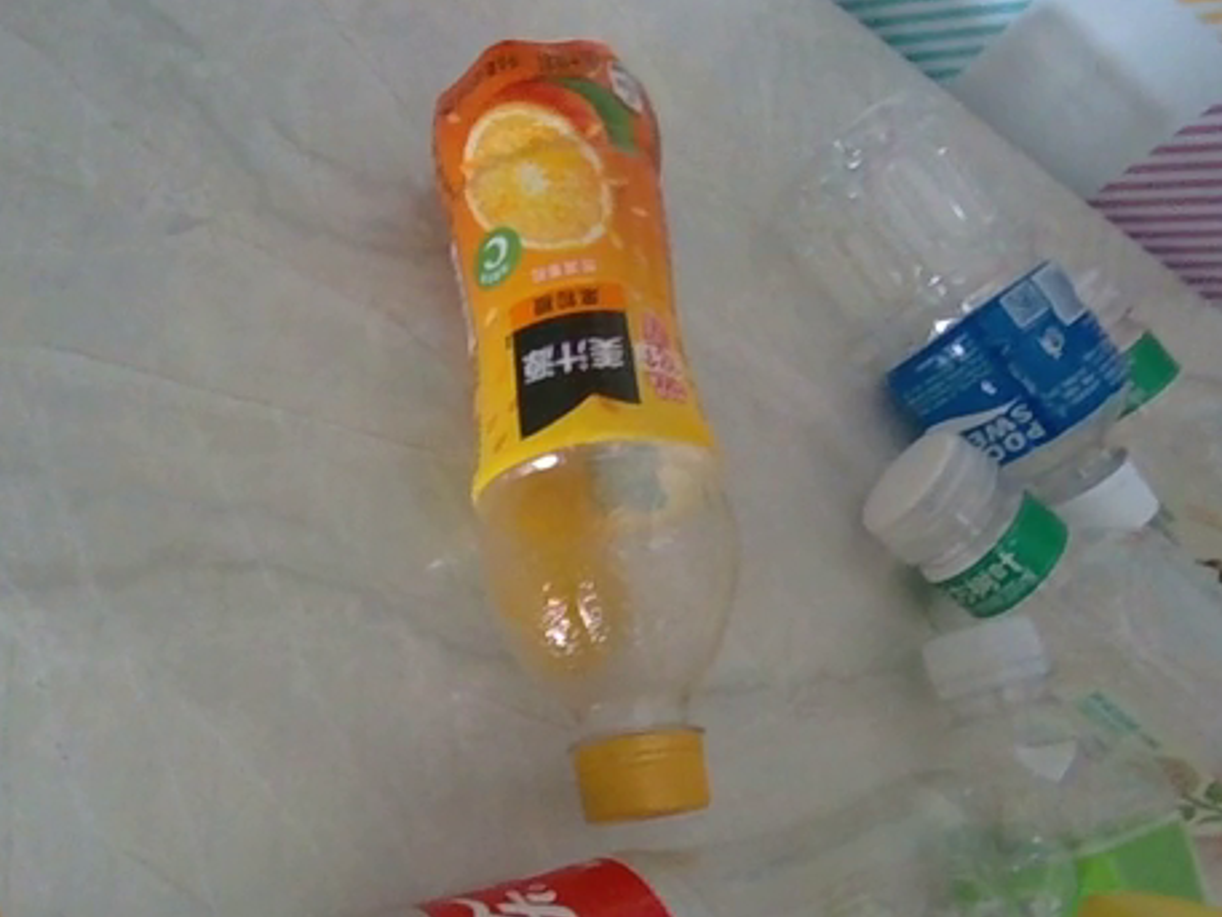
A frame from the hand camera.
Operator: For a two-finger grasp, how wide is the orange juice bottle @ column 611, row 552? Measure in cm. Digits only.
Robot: 5.3
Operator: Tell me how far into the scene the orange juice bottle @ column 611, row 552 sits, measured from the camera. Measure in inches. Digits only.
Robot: 9.4
